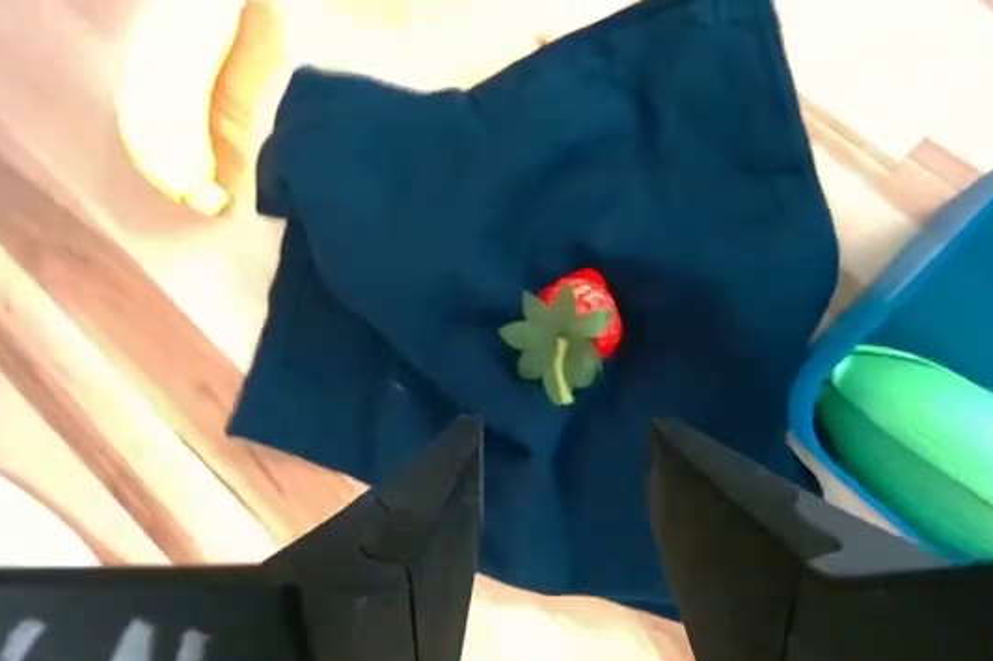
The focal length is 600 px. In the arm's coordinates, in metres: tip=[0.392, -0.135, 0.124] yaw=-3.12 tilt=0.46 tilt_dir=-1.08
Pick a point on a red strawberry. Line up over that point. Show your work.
Red strawberry: at (569, 334)
Spot straight below the gripper: (608, 404)
Offset right in the image ≈ -0.010 m
Offset up in the image ≈ 0.024 m
Image right, in the arm's axes = (cos(yaw), sin(yaw)) = (cos(-3.12), sin(-3.12)) = (-1.000, -0.022)
Image up, in the arm's axes = (-sin(yaw), cos(yaw)) = (0.022, -1.000)
Move = offset right × image right + offset up × image up = -0.010 × (-1.000, -0.022) + 0.024 × (0.022, -1.000) = (0.011, -0.024) m
Target = tip + move = (0.392, -0.135) + (0.011, -0.024) = (0.403, -0.159) m
Length of the move = √(0.011² + (-0.024)²) = 0.026 m
Lined up before the move (within 0.02 m)? 0.026 ≥ 0.02, so no
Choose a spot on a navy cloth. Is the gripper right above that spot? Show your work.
Navy cloth: at (539, 280)
Spot straight below the gripper: (608, 404)
Offset right in the image ≈ -0.024 m
Offset up in the image ≈ 0.046 m
Image right, in the arm's axes = (cos(yaw), sin(yaw)) = (cos(-3.12), sin(-3.12)) = (-1.000, -0.022)
Image up, in the arm's axes = (-sin(yaw), cos(yaw)) = (0.022, -1.000)
Move = offset right × image right + offset up × image up = -0.024 × (-1.000, -0.022) + 0.046 × (0.022, -1.000) = (0.025, -0.045) m
Target = tip + move = (0.392, -0.135) + (0.025, -0.045) = (0.417, -0.180) m
Length of the move = √(0.025² + (-0.045)²) = 0.051 m
Lined up (within 0.02 m)? 0.051 ≥ 0.02, so no
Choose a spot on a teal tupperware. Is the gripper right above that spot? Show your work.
Teal tupperware: at (984, 280)
Spot straight below the gripper: (608, 404)
Offset right in the image ≈ 0.132 m
Offset up in the image ≈ 0.044 m
Image right, in the arm's axes = (cos(yaw), sin(yaw)) = (cos(-3.12), sin(-3.12)) = (-1.000, -0.022)
Image up, in the arm's axes = (-sin(yaw), cos(yaw)) = (0.022, -1.000)
Move = offset right × image right + offset up × image up = 0.132 × (-1.000, -0.022) + 0.044 × (0.022, -1.000) = (-0.131, -0.047) m
Target = tip + move = (0.392, -0.135) + (-0.131, -0.047) = (0.261, -0.182) m
Length of the move = √((-0.131)² + (-0.047)²) = 0.139 m
Lined up (within 0.02 m)? 0.139 ≥ 0.02, so no
